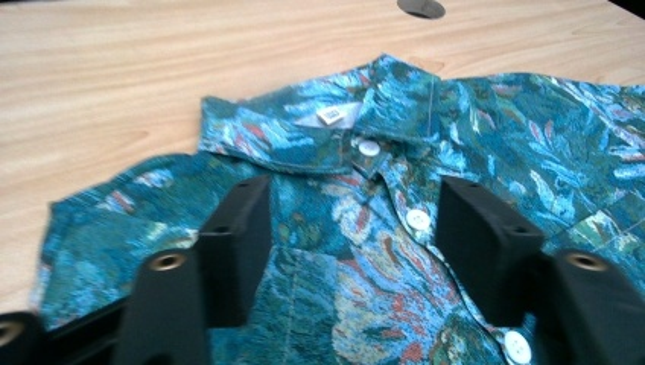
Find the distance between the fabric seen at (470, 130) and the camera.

Roughly 22.5 centimetres.

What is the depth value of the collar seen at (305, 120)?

Roughly 21.1 centimetres.

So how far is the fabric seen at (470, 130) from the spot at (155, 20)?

Roughly 25.9 centimetres.

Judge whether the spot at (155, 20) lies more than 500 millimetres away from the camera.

No.

